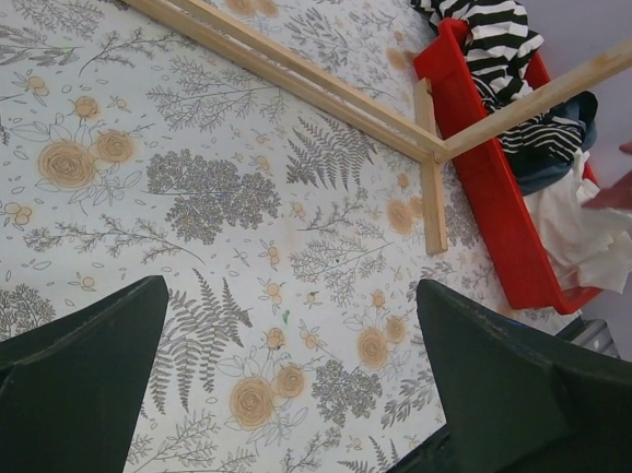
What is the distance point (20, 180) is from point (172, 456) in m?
0.226

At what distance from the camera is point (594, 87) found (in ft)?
2.423

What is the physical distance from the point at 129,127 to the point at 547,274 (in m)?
0.516

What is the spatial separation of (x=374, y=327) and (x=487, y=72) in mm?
446

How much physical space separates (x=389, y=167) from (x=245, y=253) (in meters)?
0.251

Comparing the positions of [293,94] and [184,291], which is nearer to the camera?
[184,291]

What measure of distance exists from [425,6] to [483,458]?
0.774 metres

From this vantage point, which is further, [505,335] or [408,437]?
[408,437]

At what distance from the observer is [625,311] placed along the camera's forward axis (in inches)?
29.82

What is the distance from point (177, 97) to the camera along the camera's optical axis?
1.297 feet

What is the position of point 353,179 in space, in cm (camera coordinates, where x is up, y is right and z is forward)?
(6.6, 4.4, 50.6)

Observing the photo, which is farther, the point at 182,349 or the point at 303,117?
the point at 303,117

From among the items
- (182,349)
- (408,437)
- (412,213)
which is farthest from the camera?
(412,213)

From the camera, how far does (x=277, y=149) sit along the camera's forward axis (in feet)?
1.474

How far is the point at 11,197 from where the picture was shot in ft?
0.947

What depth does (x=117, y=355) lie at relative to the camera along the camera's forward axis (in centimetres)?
10.8

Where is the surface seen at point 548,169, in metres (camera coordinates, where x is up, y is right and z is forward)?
(0.092, 0.319, 0.601)

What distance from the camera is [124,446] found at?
11.3cm

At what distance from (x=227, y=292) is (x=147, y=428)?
0.121 meters

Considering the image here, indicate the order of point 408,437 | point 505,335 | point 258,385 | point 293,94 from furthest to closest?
point 293,94 > point 408,437 > point 258,385 > point 505,335

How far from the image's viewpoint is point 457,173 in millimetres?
643

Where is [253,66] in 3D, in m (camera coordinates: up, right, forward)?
(0.181, -0.067, 0.450)

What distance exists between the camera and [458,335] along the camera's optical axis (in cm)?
11.4
